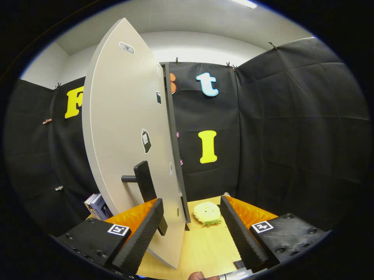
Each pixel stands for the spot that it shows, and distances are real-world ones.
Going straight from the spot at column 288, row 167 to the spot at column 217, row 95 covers 0.901 m.
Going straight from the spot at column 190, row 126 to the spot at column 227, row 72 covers 0.767 m.
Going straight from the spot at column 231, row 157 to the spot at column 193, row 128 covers 0.467 m.
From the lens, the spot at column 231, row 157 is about 1.123 m away.
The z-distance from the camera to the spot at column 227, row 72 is 1.080 m.
